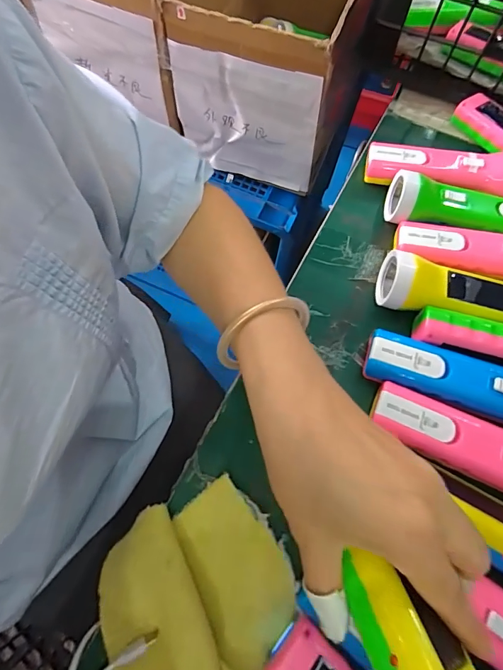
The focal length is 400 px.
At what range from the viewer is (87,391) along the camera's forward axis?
278mm

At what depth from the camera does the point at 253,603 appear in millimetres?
312

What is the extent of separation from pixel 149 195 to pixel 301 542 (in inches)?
8.47

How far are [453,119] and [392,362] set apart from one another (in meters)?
0.320

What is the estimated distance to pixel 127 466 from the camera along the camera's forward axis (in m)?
0.448

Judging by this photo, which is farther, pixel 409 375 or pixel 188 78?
pixel 188 78

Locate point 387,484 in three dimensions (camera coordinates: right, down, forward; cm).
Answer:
(5.8, 6.1, 18.1)

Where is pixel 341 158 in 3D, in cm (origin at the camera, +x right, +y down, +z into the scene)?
(30.0, -58.9, 123.5)

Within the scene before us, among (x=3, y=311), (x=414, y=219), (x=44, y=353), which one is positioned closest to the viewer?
(x=3, y=311)

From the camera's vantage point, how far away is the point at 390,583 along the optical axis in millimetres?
198

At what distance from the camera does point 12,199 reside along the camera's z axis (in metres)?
0.182

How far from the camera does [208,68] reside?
46.2cm

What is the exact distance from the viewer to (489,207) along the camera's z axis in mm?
378

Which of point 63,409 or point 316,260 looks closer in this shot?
point 63,409

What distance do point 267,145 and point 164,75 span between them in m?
0.169

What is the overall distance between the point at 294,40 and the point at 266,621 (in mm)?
523

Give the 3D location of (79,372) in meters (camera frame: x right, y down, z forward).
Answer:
(-0.108, 0.021, 0.261)

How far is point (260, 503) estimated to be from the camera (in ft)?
1.065

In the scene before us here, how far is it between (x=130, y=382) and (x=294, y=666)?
9.31 inches

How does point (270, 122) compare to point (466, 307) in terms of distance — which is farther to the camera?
point (270, 122)

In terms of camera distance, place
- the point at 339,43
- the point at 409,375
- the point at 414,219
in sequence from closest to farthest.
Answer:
1. the point at 409,375
2. the point at 414,219
3. the point at 339,43

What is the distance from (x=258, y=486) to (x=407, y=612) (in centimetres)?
15.3

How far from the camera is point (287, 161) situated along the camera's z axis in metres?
0.562
